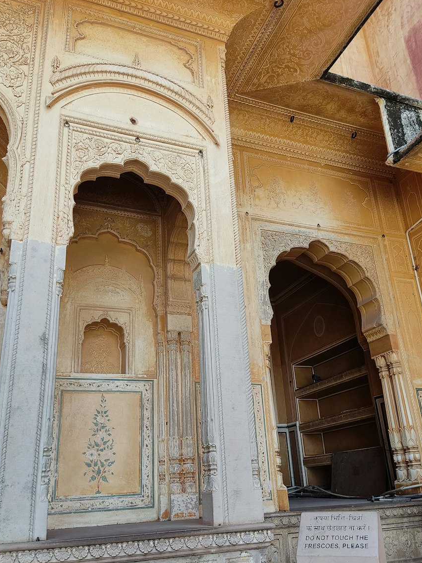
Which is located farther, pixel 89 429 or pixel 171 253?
pixel 171 253

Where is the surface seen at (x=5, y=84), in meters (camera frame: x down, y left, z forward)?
(-1.59, 1.67, 4.06)

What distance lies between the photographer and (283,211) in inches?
257

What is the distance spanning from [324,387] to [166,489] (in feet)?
14.6

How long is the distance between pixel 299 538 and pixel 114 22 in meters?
4.60

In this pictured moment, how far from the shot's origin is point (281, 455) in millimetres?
9098

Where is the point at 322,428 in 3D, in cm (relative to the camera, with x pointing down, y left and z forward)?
(262, -199, 870)

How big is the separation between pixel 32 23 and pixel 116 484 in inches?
171

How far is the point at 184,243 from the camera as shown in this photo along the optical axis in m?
5.93

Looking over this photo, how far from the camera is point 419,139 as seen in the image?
221 inches

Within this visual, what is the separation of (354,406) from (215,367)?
554 cm

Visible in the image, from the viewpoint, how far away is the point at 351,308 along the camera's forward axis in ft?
26.8

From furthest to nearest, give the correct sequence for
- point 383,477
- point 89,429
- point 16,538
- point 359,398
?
point 359,398 > point 383,477 > point 89,429 > point 16,538

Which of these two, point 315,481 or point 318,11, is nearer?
point 318,11

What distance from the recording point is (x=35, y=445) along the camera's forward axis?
3039 mm

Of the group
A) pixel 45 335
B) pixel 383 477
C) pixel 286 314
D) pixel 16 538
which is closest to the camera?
pixel 16 538

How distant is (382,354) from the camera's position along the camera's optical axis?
642 cm

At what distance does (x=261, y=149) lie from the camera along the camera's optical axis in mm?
6773

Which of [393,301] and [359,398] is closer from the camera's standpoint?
[393,301]

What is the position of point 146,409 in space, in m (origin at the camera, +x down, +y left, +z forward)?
(1.36, 0.69, 5.22)

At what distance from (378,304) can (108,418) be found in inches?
149

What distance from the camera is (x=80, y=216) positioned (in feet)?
19.0

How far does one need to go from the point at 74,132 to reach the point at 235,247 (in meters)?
1.64
